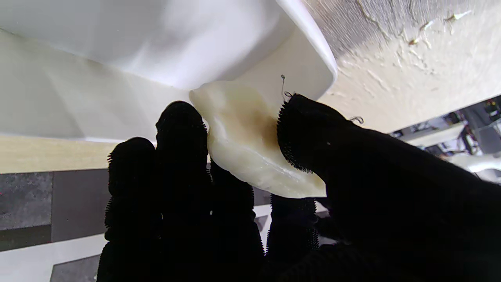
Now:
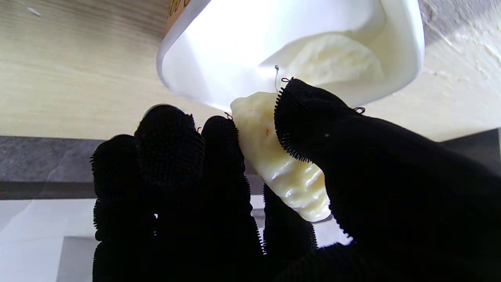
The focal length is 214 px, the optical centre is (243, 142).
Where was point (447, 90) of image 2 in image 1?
[345, 107]
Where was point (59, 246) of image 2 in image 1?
out of view
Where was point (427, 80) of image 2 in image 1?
[327, 100]
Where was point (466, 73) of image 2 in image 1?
[357, 93]
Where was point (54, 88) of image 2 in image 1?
out of view
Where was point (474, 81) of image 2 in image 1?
[365, 99]
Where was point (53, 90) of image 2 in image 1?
out of view
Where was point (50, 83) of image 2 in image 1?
out of view
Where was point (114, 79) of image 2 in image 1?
out of view
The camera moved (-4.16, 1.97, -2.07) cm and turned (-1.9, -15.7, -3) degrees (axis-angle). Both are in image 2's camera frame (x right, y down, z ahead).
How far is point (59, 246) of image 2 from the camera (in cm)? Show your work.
In image 1: out of view, so can't triangulate
Depth by eye ≈ 25.6 cm
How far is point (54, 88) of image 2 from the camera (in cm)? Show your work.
In image 1: out of view, so can't triangulate
Depth by eye ≈ 20.0 cm
